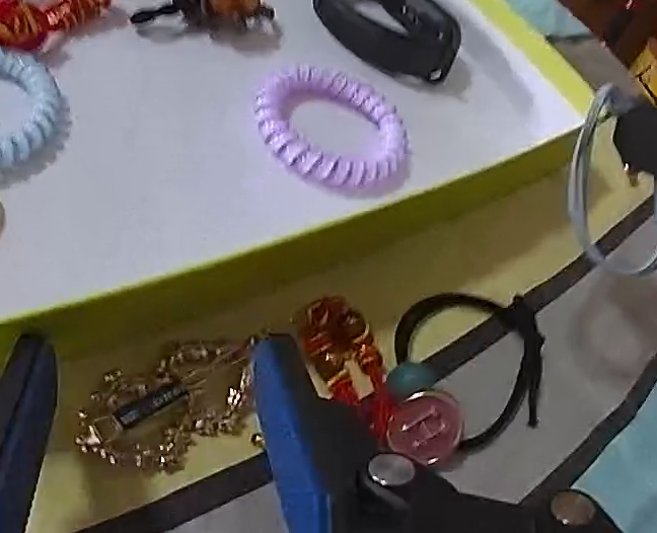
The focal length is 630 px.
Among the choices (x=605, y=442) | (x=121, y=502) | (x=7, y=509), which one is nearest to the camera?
(x=7, y=509)

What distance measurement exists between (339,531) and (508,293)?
144mm

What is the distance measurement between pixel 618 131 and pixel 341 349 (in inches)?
4.02

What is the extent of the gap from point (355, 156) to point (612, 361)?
119 mm

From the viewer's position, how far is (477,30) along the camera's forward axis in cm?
27.0

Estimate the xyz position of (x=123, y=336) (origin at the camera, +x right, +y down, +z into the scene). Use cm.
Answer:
(-4.8, 1.7, 14.2)

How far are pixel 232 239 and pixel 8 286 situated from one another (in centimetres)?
6.3

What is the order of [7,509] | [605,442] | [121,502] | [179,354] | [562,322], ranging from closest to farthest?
[7,509]
[121,502]
[179,354]
[605,442]
[562,322]

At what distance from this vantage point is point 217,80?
0.21m

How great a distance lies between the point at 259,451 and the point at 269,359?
4.3 cm

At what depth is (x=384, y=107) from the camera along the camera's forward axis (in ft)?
0.71

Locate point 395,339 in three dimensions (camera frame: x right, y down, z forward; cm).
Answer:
(2.0, 2.1, 17.8)

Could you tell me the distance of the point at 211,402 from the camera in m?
0.15

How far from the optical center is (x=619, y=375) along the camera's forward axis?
0.21m

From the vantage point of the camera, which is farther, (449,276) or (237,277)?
(449,276)

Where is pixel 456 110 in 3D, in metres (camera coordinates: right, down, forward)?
(0.055, -0.061, 0.248)

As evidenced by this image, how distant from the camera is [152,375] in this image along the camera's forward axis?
0.15 metres

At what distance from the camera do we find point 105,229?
16.0 centimetres

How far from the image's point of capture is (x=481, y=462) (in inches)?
6.60

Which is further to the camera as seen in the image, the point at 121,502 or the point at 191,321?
the point at 191,321

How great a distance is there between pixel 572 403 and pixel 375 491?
0.13 metres

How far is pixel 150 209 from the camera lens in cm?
16.8
